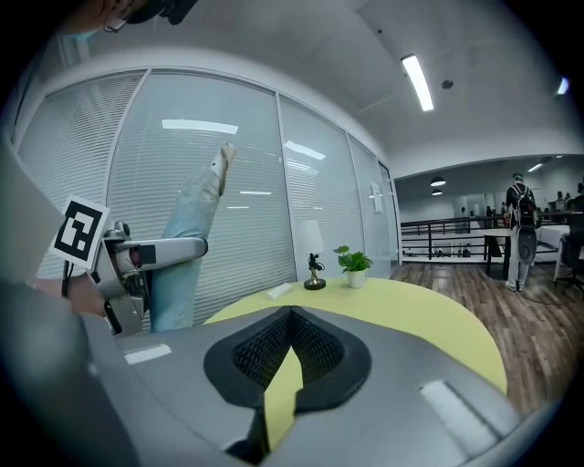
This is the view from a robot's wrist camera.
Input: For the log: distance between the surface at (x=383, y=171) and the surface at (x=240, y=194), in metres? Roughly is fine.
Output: 3.0 meters
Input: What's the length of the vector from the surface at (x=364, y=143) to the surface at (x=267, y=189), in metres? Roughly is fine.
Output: 2.1 meters
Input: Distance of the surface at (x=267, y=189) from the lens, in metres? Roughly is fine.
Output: 0.9 meters
